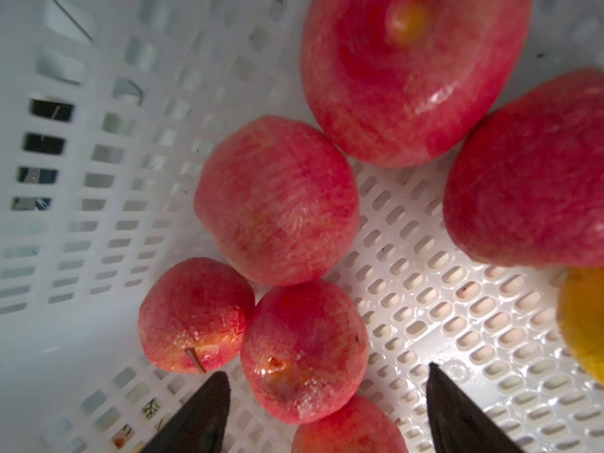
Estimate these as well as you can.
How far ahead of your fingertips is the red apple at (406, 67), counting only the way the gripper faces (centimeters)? roughly 1.2 centimeters
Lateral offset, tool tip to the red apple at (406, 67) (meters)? right: 0.022 meters
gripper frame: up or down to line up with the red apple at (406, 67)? up
